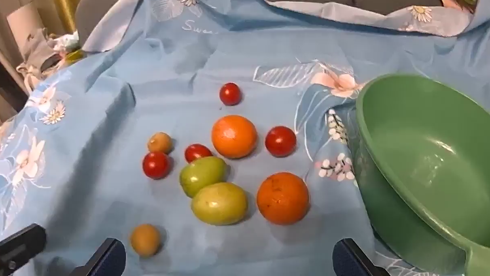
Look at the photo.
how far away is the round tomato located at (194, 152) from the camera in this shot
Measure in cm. Close to 24.3 cm.
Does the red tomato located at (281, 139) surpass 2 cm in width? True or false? True.
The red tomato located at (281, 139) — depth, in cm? Close to 23.7 cm.
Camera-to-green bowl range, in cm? It's about 22.5 cm away.
